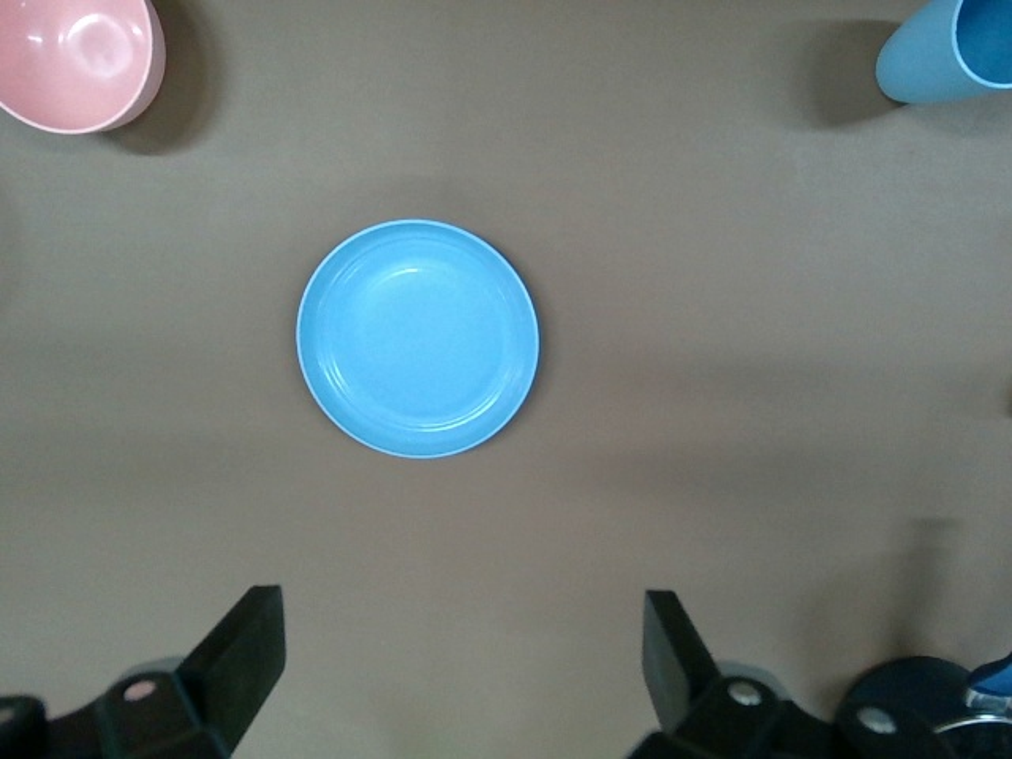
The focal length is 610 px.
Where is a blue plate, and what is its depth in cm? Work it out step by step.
Position in the image: (416, 332)
Edge pixels: (298, 339), (538, 339)
Size in pixels = 538 - 298 = 240 px
Real size ~ 19.9 cm
Depth = focal length * real size / size in pixels = 610 * 19.9 / 240 = 50.6 cm
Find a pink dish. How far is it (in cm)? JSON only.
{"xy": [83, 62], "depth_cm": 46.6}
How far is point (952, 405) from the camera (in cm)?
53.3
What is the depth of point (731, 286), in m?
0.511
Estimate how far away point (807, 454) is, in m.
0.545
